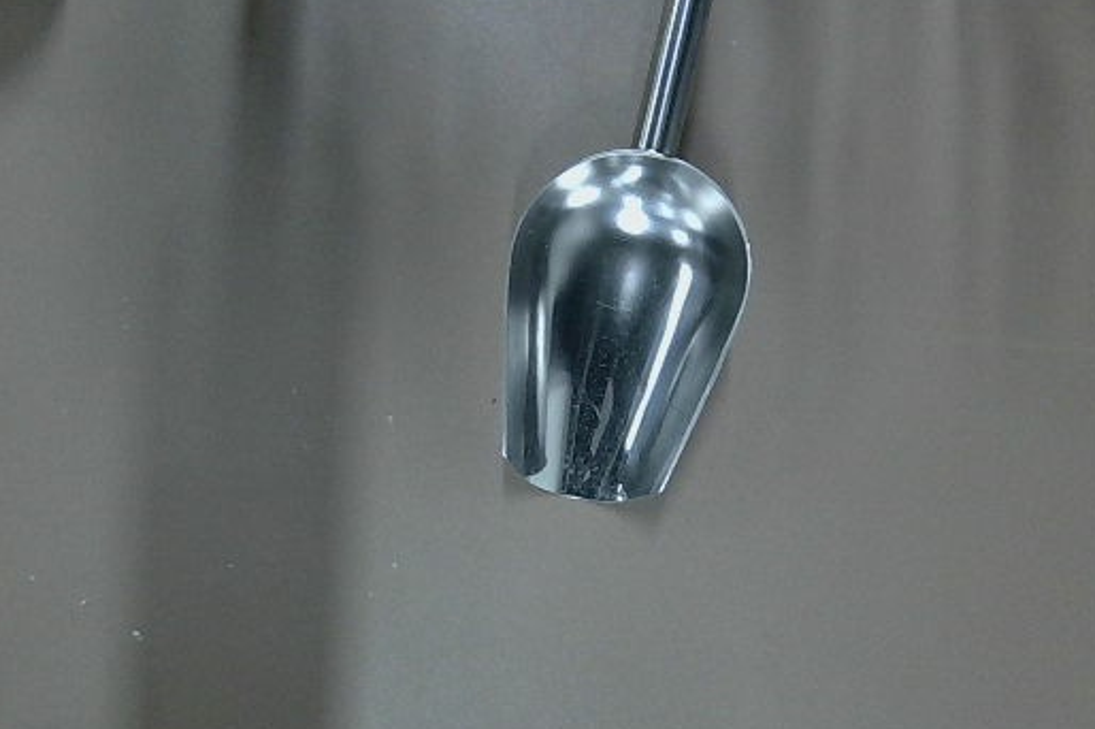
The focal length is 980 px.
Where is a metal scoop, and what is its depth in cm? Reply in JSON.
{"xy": [629, 263], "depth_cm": 40.9}
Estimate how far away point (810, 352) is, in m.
0.441
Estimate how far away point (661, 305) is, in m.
0.411
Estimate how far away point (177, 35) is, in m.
0.433
